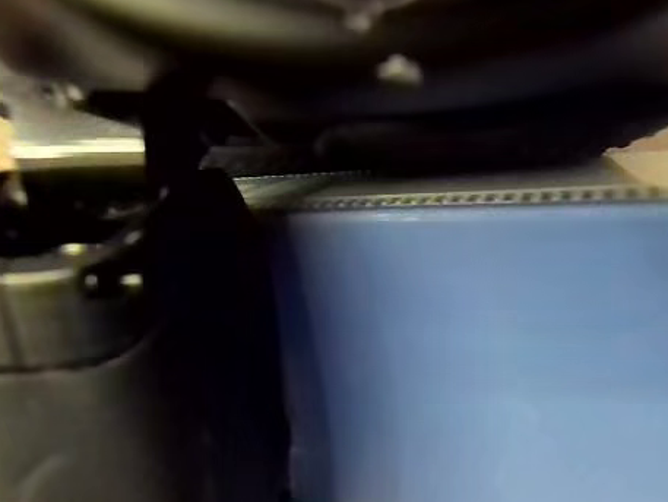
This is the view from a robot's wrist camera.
Prompt: Distance, the point at column 507, row 229 to the spot near column 521, row 375 in metres? Number only.
Response: 0.023

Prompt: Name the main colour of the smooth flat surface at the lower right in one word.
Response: Blue

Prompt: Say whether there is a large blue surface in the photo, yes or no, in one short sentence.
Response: Yes, there is a large blue surface in the photo.

Prompt: How far do you reckon the point at column 276, row 496 is from the point at column 493, row 256 in metres? Number only.
Response: 0.056

Prompt: What's the camera depth reading for the point at column 493, row 256 in metres? Number only.
Response: 0.062

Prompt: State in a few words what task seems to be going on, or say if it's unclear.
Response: Unclear from this blurry close-up

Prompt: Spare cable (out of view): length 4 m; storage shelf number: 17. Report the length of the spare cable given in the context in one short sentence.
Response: The spare cable is 4 m long.

Prompt: Is the spot near column 521, row 375 nearer than 0.04m to the camera or not? Reply YES or NO.
Response: NO

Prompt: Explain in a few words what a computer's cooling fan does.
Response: Moves heat away from components

